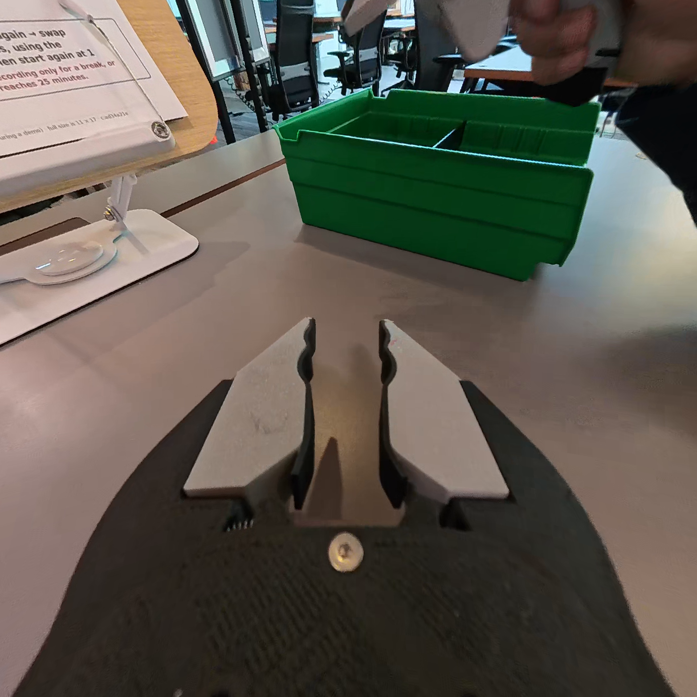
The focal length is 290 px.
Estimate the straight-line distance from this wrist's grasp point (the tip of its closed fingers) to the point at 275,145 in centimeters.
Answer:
59.4

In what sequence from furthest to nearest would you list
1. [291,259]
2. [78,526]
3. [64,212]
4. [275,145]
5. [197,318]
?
[275,145] → [64,212] → [291,259] → [197,318] → [78,526]

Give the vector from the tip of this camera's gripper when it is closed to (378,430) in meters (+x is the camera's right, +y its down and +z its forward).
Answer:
(0.020, 0.068, 0.038)

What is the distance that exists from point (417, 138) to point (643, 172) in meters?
0.351

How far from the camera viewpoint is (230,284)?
0.295 metres

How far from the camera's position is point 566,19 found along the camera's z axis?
5.96 inches

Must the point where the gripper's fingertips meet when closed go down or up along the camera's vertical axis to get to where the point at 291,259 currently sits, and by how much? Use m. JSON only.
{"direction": "up", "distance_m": 0.083}

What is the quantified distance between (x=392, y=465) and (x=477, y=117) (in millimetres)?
458

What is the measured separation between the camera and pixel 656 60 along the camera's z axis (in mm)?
158

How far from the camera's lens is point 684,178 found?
0.187 meters

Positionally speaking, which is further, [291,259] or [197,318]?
[291,259]

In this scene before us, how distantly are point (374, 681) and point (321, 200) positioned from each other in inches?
14.16

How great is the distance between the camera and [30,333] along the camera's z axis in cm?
25.8

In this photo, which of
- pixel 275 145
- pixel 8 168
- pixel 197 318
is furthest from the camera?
pixel 275 145

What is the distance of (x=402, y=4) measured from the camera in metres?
4.265

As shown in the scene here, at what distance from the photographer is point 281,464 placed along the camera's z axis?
6.8 centimetres

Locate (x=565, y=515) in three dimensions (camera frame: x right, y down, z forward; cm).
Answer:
(4.4, 3.4, 5.9)

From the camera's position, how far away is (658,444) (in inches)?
7.01

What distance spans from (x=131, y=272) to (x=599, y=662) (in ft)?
1.289

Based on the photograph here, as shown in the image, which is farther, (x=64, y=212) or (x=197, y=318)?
(x=64, y=212)

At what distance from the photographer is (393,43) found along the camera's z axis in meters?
4.459

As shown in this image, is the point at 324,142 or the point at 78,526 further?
the point at 324,142

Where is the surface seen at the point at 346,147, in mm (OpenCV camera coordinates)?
(-1, -184, 267)

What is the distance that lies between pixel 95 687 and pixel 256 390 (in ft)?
0.199

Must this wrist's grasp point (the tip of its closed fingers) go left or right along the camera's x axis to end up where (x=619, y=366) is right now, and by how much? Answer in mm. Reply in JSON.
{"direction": "right", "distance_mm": 201}

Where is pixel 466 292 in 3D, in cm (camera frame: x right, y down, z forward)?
(11.1, -5.3, 27.6)

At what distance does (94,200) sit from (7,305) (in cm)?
25.0
